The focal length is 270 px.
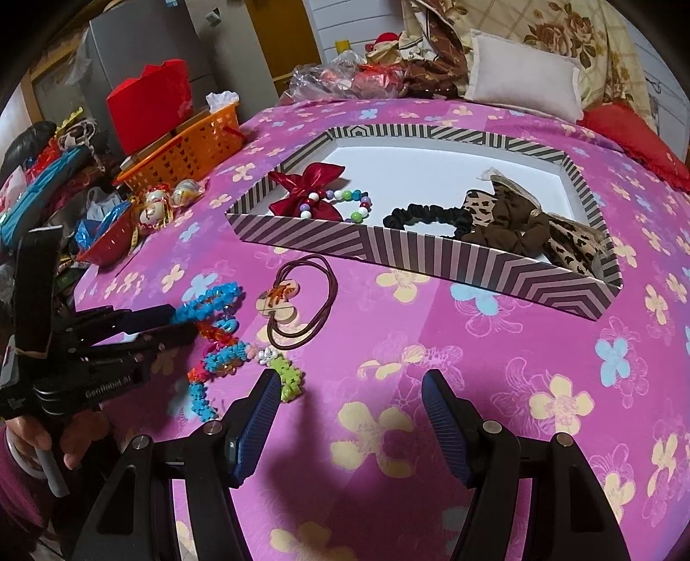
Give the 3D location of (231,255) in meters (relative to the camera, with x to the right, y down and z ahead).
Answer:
(-0.117, -0.052, 0.249)

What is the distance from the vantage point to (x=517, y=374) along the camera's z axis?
0.12 metres

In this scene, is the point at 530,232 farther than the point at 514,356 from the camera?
Yes

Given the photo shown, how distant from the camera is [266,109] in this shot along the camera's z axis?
67.3 cm

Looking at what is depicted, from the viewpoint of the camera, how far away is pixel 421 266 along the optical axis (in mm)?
174

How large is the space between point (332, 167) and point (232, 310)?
0.603 feet

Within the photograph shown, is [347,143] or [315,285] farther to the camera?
[347,143]

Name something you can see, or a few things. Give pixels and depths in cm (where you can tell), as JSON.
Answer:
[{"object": "wooden charm", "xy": [281, 295], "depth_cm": 19.2}, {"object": "striped shallow box", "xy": [431, 259], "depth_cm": 16.2}, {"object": "coloured bead bracelet", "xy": [349, 203]}, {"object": "black scrunchie", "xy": [427, 216], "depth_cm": 20.4}]

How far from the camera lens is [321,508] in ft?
0.35

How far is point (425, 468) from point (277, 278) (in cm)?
16.9

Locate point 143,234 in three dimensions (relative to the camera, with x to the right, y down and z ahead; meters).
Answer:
(-0.357, -0.127, 0.354)

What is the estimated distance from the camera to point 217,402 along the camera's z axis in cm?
15.5

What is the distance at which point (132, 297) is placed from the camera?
0.26m

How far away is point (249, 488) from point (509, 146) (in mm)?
411

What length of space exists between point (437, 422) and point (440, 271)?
0.348 ft

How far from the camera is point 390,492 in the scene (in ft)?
0.35

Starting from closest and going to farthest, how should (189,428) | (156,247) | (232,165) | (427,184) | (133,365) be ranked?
1. (133,365)
2. (189,428)
3. (427,184)
4. (156,247)
5. (232,165)

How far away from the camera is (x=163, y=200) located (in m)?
0.36
